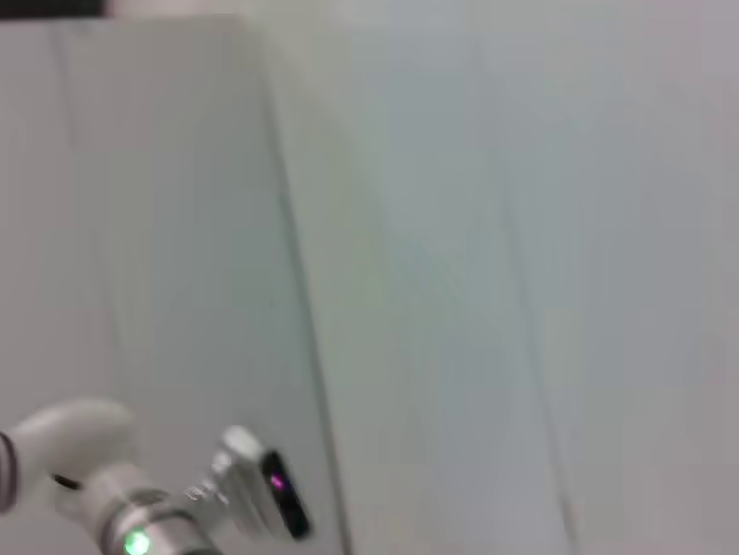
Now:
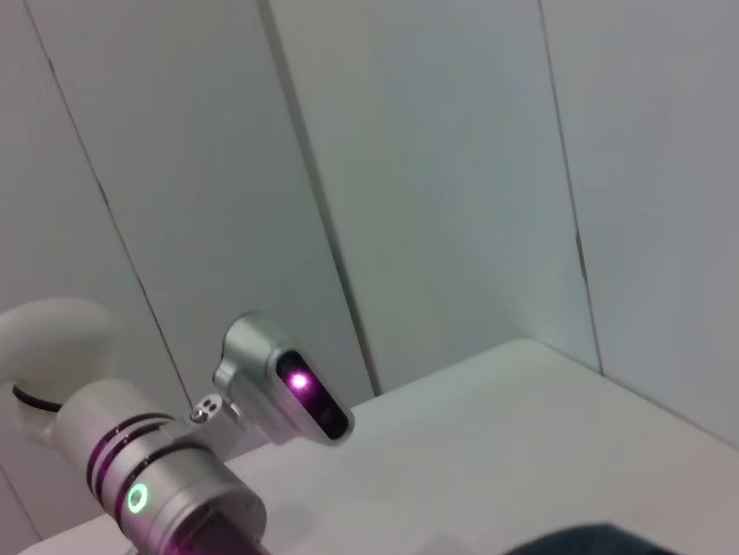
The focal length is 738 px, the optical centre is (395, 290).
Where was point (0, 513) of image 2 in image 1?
out of view
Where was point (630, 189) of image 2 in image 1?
[575, 424]
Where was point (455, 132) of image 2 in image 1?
[438, 382]
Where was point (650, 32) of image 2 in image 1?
[581, 299]
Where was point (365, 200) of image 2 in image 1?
[355, 450]
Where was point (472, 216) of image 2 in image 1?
[450, 458]
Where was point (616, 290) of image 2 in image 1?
[570, 521]
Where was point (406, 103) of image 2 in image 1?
[399, 359]
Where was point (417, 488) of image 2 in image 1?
out of view
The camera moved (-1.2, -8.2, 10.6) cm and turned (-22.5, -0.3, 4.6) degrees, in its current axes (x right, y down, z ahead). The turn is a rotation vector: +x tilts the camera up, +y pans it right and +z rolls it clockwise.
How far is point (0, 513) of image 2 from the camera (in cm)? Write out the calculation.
Same point in image 1: out of view, so can't triangulate
Depth ~ 143.2 cm
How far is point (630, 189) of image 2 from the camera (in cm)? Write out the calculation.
Same point in image 1: (575, 424)
Lens distortion: small
Without the rotation = (575, 424) rotated by (22.5, 0.3, -4.6) degrees = (579, 115)
Shift in y = 115 - 189 = -74 px
Pixels from centre = 115 - 290 = -175 px
Depth = (focal length * move down - pixels from centre * move ahead) / shift = (738 * (-8.2) - (-175) * 10.6) / (-74) = (-6051.6 - (-1855)) / (-74) = -4196.6 / (-74) = 56.7 cm
